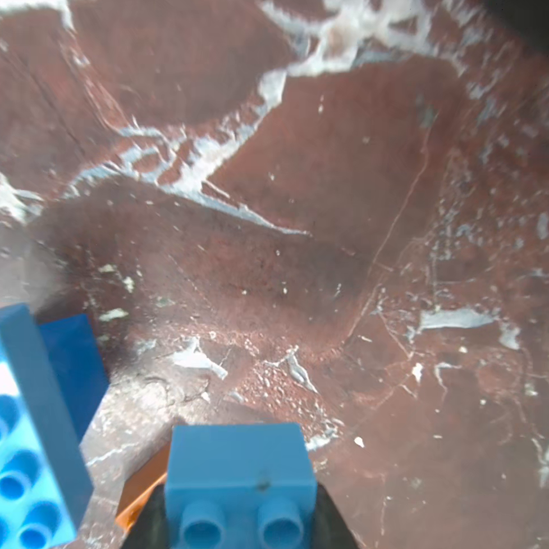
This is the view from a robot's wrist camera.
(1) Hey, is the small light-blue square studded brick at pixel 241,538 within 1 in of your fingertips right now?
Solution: yes
